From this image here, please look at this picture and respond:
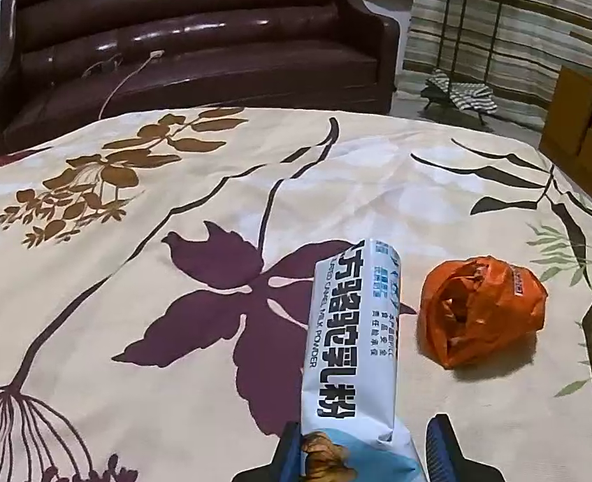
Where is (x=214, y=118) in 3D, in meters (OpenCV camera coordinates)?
(-0.088, -0.132, 0.443)

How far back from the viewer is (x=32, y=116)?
1431mm

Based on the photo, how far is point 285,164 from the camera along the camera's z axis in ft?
1.045

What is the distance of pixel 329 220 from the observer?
0.240 meters

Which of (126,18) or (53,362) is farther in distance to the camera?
(126,18)

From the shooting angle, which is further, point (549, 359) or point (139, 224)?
point (139, 224)

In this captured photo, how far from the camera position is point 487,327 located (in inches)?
5.81

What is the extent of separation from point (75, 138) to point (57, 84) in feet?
5.591

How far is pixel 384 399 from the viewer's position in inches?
3.98

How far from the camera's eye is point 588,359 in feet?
0.522

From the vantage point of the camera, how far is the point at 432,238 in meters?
0.232

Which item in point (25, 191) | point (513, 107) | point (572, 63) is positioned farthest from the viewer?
point (513, 107)

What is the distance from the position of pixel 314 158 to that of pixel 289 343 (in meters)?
0.195

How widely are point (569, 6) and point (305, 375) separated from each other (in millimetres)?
2474

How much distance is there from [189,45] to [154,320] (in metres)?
2.069

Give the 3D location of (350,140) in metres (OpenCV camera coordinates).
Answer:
(0.046, -0.091, 0.379)

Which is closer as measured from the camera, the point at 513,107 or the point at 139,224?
the point at 139,224

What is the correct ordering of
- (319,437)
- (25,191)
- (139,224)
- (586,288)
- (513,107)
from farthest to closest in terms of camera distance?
(513,107), (25,191), (139,224), (586,288), (319,437)

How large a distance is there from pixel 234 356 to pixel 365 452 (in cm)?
8.2

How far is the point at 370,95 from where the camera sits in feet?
6.460

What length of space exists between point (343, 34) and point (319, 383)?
2311 mm

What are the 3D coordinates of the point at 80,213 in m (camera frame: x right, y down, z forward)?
(-0.144, -0.024, 0.260)

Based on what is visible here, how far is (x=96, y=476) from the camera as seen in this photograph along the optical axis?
4.78 inches
